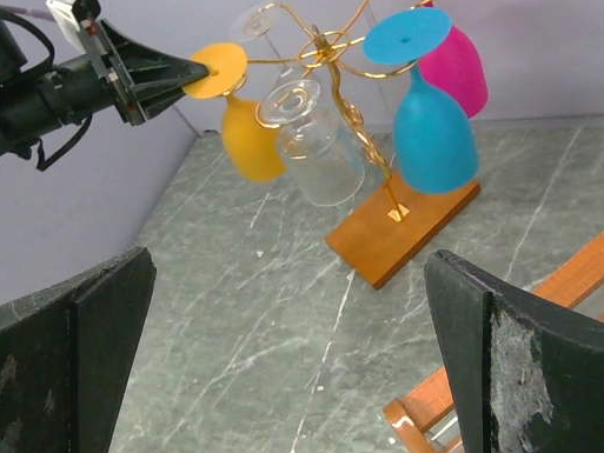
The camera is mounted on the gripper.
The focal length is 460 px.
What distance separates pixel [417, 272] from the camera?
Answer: around 64.0 centimeters
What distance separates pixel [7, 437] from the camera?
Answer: around 7.7 centimeters
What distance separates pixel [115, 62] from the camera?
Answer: around 44.5 centimeters
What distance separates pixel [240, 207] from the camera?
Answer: around 87.5 centimeters
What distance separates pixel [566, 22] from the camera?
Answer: around 56.7 centimeters
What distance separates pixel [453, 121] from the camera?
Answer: around 42.9 centimeters
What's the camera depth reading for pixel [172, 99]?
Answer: around 48.2 centimeters
